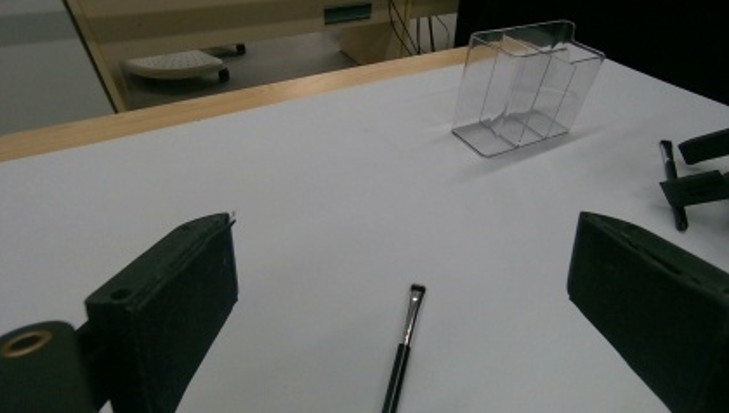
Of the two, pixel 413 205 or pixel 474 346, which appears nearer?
pixel 474 346

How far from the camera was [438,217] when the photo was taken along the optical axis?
0.307 metres

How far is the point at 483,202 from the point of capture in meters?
0.323

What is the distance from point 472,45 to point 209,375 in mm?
326

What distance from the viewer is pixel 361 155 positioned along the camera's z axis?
368mm

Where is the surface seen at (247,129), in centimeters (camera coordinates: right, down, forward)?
(-12.3, -8.1, 39.5)

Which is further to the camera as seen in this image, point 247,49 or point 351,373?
point 247,49

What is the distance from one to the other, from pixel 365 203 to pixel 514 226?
122 millimetres

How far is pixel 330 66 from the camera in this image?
1984mm

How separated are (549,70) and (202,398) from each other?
359mm

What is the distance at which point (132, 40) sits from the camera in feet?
3.951

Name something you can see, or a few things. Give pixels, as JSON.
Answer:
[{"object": "clear acrylic organizer", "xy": [523, 87]}]

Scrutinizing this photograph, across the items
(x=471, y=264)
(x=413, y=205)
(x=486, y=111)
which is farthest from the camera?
(x=486, y=111)

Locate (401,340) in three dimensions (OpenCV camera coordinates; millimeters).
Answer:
(22, 80, 224)

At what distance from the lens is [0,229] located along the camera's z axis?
27.8cm

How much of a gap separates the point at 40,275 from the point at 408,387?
0.823ft

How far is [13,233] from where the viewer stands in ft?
0.904

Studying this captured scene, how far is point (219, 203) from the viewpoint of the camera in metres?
0.308
